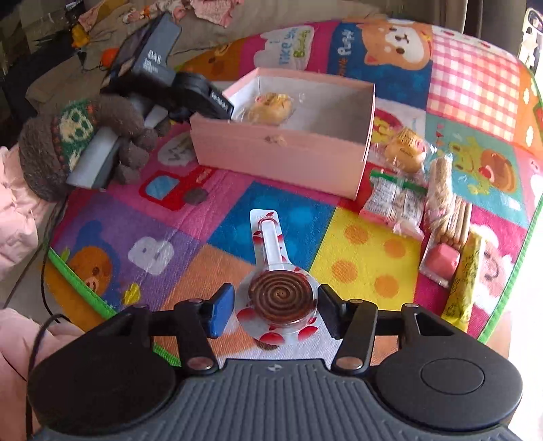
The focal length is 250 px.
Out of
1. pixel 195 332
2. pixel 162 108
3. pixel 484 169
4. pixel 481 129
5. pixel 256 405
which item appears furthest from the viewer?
pixel 481 129

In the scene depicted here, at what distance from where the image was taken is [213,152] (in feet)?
0.935

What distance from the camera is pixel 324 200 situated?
267mm

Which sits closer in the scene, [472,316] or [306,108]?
[472,316]

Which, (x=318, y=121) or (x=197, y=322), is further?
(x=318, y=121)

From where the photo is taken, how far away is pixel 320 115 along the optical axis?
1.211 feet

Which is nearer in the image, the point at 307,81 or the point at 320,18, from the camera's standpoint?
the point at 307,81

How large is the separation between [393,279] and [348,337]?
16.4cm

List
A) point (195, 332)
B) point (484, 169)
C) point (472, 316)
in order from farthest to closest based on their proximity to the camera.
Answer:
point (484, 169), point (472, 316), point (195, 332)

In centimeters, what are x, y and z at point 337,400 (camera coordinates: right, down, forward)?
(1.3, 3.6, 4.4)

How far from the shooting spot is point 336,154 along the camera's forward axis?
0.760 ft

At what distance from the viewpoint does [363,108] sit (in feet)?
1.157

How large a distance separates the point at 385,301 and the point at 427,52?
44.6 cm

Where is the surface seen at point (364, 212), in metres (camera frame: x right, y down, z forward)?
(0.089, -0.017, 0.240)

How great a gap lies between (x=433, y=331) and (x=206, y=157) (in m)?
0.292

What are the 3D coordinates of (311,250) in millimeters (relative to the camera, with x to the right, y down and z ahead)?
(33, 19, 230)

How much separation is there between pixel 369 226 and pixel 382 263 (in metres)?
0.042

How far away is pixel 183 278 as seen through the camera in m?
0.214

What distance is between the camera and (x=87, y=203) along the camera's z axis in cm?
27.8

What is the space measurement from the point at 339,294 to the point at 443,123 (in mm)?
375

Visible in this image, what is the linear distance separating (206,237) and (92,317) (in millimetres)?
146

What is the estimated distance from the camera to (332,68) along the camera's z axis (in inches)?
16.05

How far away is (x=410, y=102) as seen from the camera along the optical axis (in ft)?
1.229
